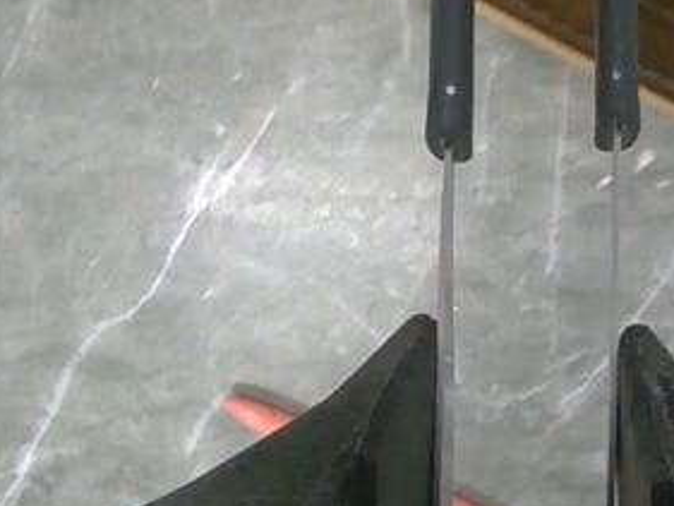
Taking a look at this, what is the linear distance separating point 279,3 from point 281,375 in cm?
12.0

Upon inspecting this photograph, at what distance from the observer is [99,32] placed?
317mm

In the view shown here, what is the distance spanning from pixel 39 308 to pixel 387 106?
0.130 meters

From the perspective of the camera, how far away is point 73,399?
0.367m

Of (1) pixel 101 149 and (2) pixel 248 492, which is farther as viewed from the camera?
(1) pixel 101 149

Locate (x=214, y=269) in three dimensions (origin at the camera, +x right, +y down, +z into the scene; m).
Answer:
(-0.036, 0.005, 0.340)

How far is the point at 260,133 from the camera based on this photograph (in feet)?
1.049

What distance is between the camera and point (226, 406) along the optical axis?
354 millimetres

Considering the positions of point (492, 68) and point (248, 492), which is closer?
point (248, 492)

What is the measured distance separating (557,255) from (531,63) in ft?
0.200

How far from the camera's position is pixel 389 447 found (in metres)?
0.099

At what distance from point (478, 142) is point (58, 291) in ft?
0.463

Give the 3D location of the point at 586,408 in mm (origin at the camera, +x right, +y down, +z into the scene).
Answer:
(82, 52, 336)

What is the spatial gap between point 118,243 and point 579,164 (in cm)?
14.4

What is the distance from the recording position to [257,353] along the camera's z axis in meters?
0.349

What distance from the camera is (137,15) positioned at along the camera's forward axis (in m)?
0.312

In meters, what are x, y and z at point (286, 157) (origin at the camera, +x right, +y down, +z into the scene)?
(-0.014, -0.029, 0.321)

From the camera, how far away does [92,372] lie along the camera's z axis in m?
0.362

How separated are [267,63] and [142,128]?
0.141 ft

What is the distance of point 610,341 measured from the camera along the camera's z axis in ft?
1.066

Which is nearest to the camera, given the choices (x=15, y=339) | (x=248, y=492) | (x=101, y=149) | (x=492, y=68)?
(x=248, y=492)

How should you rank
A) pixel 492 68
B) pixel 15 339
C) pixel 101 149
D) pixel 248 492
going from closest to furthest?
pixel 248 492 → pixel 492 68 → pixel 101 149 → pixel 15 339
